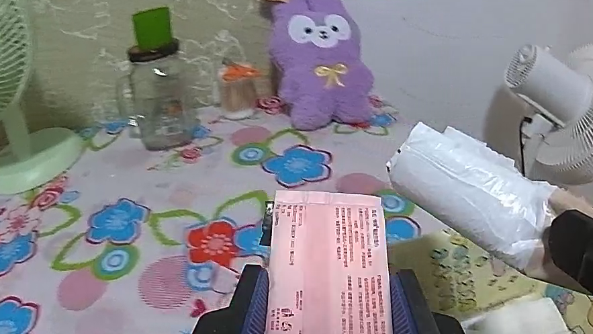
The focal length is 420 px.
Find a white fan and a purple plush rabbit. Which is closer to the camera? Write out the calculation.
White fan: at (591, 99), depth ≈ 62.9 cm
Purple plush rabbit: at (326, 85), depth ≈ 55.6 cm
Compare the depths: 55.6 < 62.9
Closer: purple plush rabbit
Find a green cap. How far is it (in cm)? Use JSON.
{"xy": [151, 23], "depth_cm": 46.6}
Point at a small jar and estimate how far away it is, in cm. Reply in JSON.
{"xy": [151, 93], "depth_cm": 49.4}
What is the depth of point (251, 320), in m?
0.10
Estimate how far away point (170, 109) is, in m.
0.51
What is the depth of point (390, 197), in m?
0.44
